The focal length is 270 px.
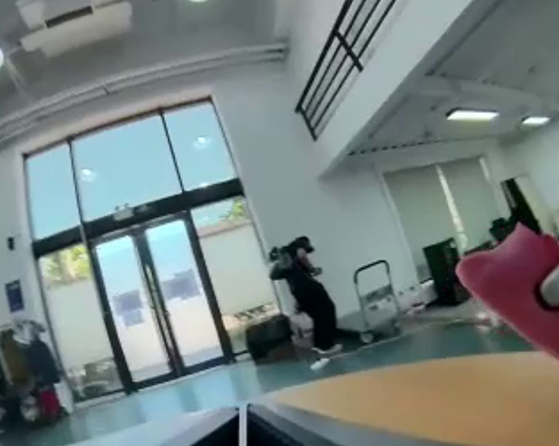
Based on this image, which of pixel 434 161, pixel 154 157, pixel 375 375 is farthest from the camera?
pixel 434 161

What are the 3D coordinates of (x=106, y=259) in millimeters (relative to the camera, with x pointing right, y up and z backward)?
(-2378, -438, -3246)

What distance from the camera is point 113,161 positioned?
365.1cm

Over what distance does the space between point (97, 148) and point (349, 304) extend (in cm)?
447.5

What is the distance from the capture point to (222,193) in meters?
3.96

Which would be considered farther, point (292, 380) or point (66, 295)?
point (66, 295)

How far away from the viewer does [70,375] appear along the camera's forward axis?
8.405ft

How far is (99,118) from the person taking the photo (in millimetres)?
3602

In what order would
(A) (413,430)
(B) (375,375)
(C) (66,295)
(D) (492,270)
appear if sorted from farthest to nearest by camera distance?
1. (C) (66,295)
2. (B) (375,375)
3. (A) (413,430)
4. (D) (492,270)

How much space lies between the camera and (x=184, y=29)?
3917mm

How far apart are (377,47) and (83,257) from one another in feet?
14.75

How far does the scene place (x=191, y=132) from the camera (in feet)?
13.58

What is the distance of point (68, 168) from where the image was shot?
341.0 centimetres

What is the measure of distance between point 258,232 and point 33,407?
3.76m

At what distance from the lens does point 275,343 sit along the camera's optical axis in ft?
10.76

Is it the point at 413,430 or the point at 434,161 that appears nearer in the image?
the point at 413,430

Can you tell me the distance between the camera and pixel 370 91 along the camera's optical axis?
123.30 inches

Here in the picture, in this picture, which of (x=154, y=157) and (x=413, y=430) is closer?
(x=413, y=430)

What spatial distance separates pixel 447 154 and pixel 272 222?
3.74 metres

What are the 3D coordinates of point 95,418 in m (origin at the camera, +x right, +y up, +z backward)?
(-1.966, -2.057, -2.010)

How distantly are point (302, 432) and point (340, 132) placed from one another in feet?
13.34

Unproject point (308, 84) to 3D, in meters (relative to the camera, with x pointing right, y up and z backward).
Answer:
(0.471, 2.169, -4.145)

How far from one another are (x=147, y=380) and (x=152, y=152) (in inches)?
131.69
